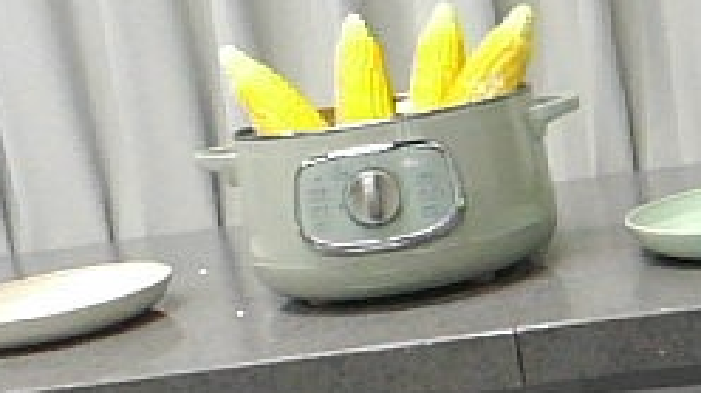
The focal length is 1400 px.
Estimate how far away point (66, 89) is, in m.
1.585
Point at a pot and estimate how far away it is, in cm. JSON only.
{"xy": [414, 199], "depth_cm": 99.6}
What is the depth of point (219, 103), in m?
1.582
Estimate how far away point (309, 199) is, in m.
1.008
